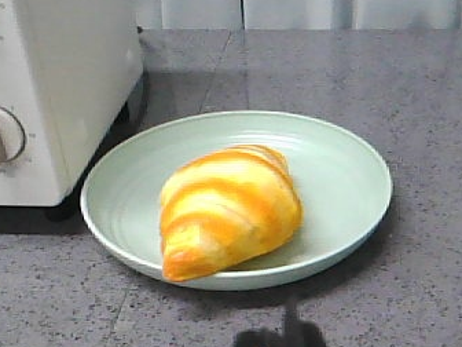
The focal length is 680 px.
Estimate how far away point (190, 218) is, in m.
0.351
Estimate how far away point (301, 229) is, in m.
0.422
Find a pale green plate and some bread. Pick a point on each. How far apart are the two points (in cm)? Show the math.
Pale green plate: pixel (347, 175), depth ≈ 46.1 cm
Bread: pixel (230, 209), depth ≈ 35.7 cm
Offset in the image plane ≈ 7.7 cm
Depth offset = 46.1 - 35.7 = 10.4 cm
Total distance = √(offset in the image plane² + depth offset²) = √(7.7² + 10.4²) = 12.9 cm
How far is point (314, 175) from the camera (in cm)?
47.2
